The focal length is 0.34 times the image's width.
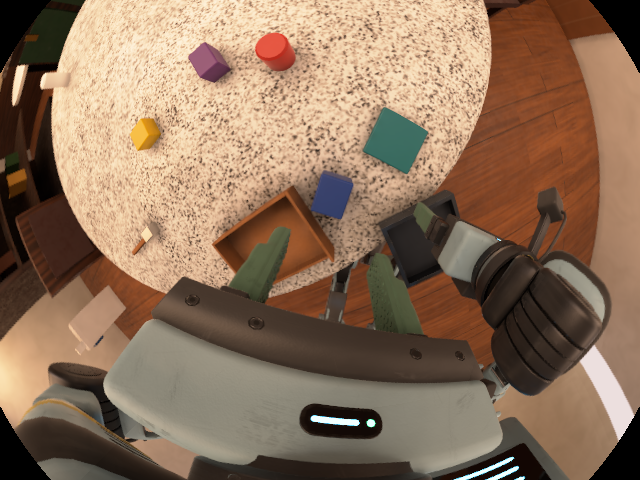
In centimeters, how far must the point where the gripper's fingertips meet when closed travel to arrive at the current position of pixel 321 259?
23.8

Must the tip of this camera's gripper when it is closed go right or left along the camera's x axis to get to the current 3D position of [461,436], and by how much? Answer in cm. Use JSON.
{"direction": "right", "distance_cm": 3.0}

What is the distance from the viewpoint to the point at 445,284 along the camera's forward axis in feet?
4.365

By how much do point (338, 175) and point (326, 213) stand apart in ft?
0.212

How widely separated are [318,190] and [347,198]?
0.044 m

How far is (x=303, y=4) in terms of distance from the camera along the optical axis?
21.2 centimetres

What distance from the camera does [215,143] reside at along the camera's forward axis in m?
0.335

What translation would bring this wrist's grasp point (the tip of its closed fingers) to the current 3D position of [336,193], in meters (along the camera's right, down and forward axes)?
(0.017, -0.077, 0.160)

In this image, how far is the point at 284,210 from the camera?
0.377m

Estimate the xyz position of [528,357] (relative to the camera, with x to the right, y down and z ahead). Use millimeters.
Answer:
(125, 70, 73)

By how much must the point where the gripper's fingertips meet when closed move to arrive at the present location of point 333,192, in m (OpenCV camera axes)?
(0.012, -0.078, 0.159)

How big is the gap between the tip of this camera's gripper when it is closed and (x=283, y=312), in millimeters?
92

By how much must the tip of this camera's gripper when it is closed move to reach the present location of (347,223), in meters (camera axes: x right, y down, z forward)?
(0.042, -0.038, 0.232)

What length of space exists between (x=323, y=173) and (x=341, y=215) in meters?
0.069

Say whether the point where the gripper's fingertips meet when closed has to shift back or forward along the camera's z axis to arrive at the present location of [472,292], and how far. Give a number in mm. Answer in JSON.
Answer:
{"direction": "forward", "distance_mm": 31}

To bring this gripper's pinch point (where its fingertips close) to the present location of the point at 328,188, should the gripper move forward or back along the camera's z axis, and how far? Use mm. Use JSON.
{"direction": "forward", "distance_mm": 157}

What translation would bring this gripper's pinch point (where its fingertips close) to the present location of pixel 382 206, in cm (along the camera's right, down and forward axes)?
(10.1, -6.7, 21.3)

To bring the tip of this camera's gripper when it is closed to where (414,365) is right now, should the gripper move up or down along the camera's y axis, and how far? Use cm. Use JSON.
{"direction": "down", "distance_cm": 2.9}

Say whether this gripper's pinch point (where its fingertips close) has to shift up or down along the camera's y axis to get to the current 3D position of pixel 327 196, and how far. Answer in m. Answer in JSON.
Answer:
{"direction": "up", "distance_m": 0.073}

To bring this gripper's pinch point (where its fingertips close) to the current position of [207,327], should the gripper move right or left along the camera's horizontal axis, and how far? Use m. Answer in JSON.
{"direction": "left", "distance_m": 0.037}
